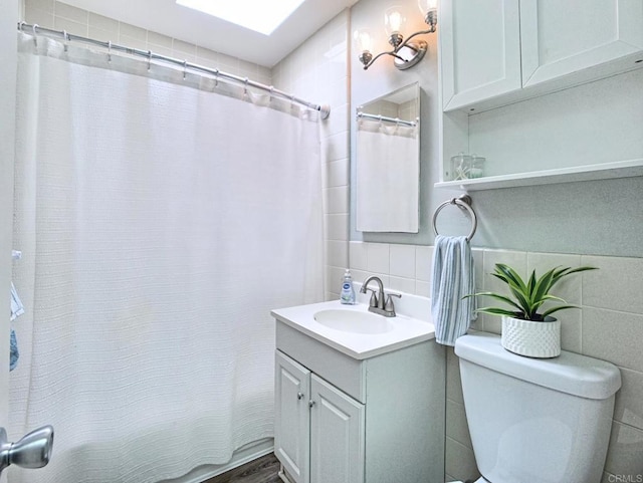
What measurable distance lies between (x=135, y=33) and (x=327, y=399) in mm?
2397

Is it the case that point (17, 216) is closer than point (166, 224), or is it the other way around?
point (17, 216)

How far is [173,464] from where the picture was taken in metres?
1.50

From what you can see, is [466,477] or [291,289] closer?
[466,477]

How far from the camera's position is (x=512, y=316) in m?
1.00

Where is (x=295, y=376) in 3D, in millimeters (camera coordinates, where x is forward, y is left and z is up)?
(1399, 111, -584)

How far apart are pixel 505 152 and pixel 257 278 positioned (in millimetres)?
1309

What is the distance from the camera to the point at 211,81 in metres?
1.63

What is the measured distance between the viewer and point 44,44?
1245mm

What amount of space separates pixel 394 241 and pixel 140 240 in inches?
46.9

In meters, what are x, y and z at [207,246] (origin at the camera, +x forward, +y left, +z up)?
(1.62, 0.57, -0.03)

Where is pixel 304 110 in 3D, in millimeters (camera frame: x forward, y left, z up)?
(1986, 102, 804)

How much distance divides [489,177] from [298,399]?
3.77 ft

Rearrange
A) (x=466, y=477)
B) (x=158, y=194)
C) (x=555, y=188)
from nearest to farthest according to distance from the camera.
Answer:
(x=555, y=188) → (x=466, y=477) → (x=158, y=194)

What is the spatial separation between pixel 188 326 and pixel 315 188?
107 centimetres

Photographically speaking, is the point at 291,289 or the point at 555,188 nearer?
the point at 555,188

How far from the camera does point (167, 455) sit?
4.90ft

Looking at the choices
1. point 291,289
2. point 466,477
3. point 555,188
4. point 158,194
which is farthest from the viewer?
point 291,289

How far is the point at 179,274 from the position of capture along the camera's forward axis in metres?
1.55

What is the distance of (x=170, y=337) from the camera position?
5.00 ft

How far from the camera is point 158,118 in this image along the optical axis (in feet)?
4.90

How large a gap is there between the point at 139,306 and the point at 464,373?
53.5 inches

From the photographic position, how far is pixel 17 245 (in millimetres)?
1181
